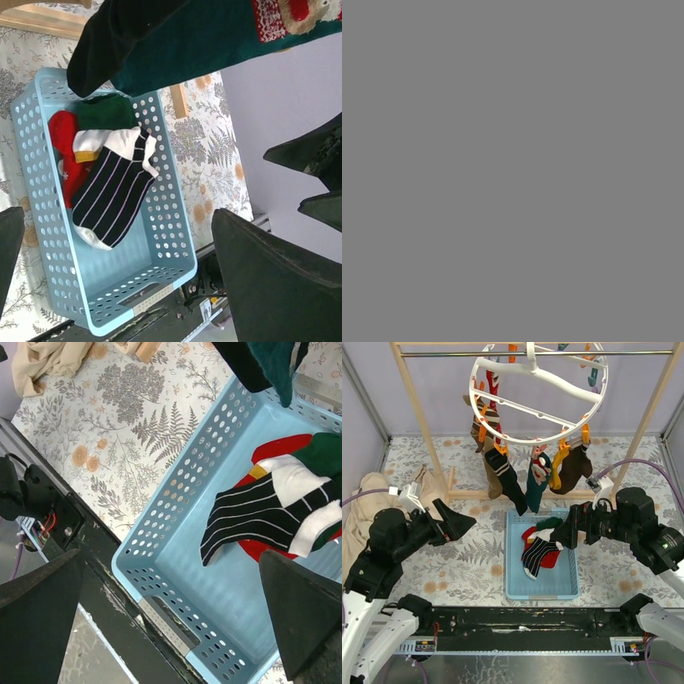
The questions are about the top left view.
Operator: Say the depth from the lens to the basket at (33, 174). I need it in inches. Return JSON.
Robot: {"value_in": 14.5}
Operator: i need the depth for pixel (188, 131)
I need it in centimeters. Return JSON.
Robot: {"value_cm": 69.9}
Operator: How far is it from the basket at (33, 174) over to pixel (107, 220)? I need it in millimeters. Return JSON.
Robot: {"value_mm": 107}
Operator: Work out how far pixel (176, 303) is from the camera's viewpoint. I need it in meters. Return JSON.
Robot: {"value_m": 0.569}
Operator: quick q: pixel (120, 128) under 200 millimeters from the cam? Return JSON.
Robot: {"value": false}
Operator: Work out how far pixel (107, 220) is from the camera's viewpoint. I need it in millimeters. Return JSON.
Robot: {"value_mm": 407}
